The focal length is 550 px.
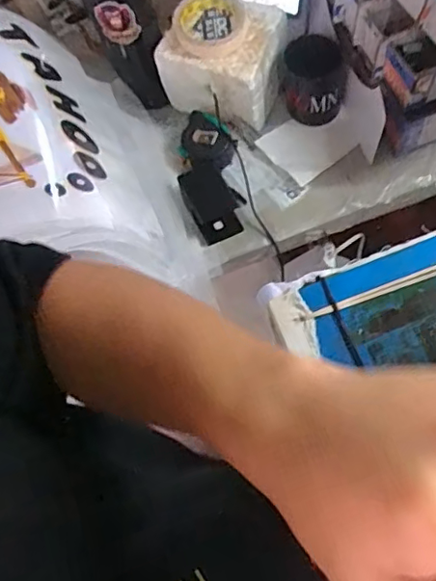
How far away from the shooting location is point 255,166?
0.774m

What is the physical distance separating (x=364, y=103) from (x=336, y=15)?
132mm

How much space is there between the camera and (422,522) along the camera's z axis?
14.4 centimetres

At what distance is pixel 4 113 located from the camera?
0.600m

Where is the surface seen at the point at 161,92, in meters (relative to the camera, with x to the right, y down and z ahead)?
(-0.070, -0.286, 0.828)

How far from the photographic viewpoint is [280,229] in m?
0.746

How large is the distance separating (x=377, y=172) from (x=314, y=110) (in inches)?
4.97

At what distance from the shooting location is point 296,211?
753 mm

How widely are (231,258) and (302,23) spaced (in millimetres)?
349

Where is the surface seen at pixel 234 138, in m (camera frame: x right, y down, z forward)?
(0.034, -0.219, 0.801)

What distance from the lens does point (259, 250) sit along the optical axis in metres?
0.750

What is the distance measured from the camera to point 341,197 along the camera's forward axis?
2.456 ft

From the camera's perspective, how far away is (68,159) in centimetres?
57.2

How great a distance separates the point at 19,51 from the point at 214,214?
0.931 ft

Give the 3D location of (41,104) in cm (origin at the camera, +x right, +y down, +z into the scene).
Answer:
(-16.9, -19.0, 60.8)

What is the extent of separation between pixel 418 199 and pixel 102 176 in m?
0.424

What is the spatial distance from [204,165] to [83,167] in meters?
0.233

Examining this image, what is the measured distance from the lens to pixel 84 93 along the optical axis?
73.1 cm
